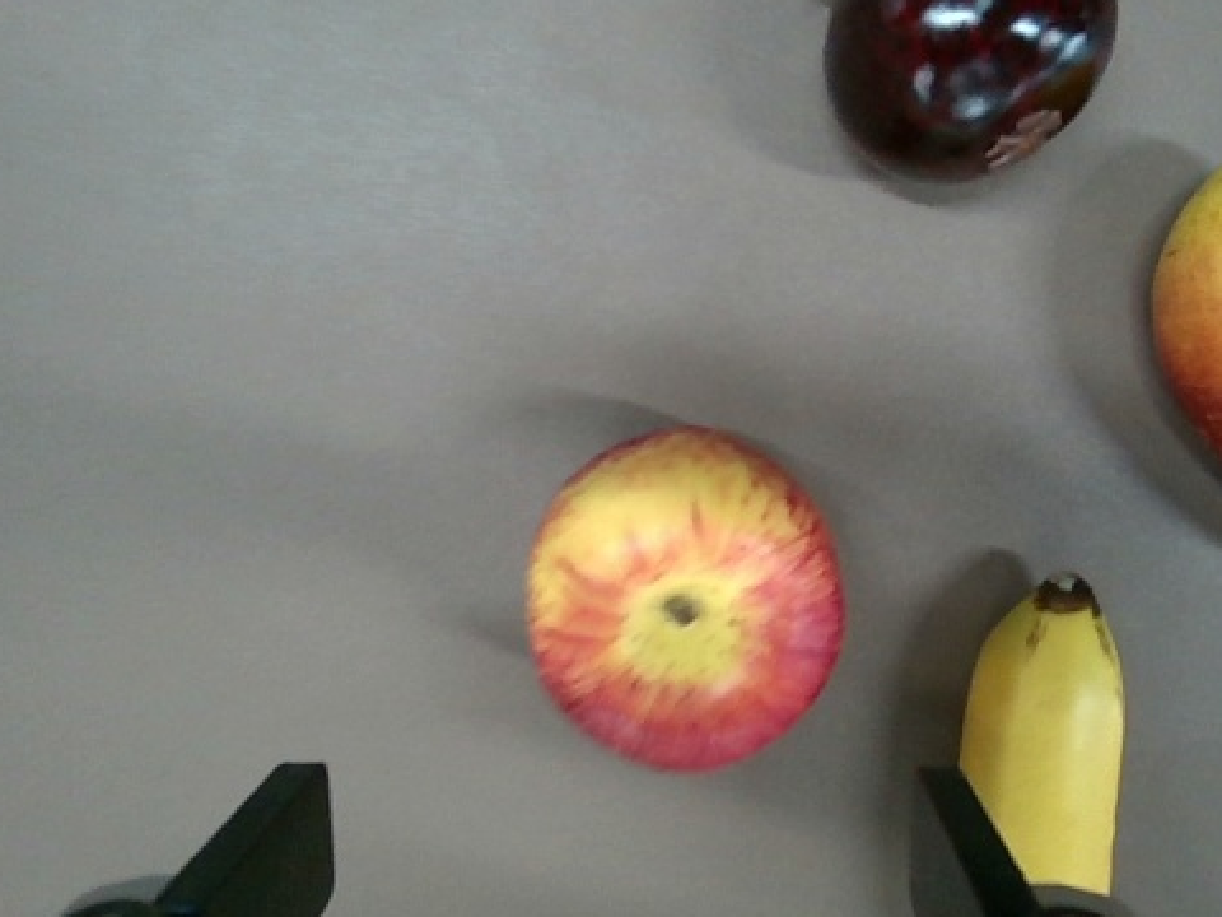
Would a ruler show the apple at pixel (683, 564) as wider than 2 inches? yes
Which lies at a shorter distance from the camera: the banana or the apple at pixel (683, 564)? apple
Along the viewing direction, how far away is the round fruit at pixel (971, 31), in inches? 7.8
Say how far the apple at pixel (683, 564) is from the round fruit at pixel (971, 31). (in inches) 4.8
